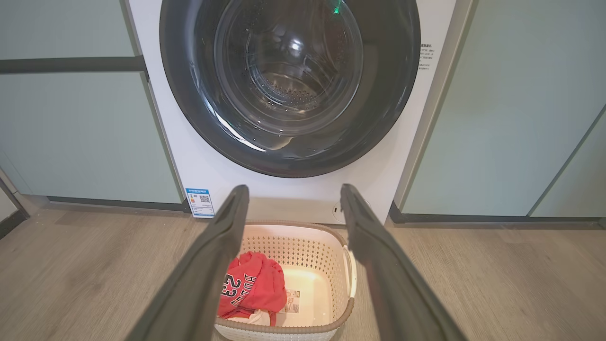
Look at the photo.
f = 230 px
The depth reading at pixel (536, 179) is 618 mm.
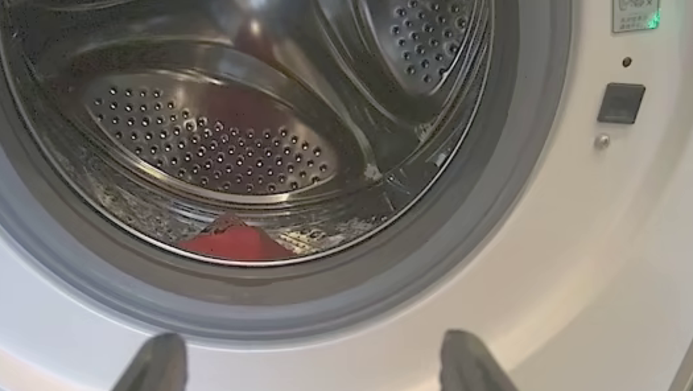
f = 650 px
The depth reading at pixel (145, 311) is 401 mm.
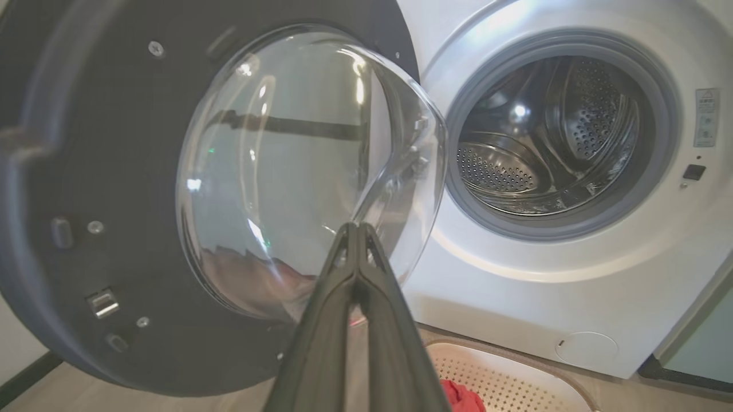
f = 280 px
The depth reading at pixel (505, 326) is 608 mm.
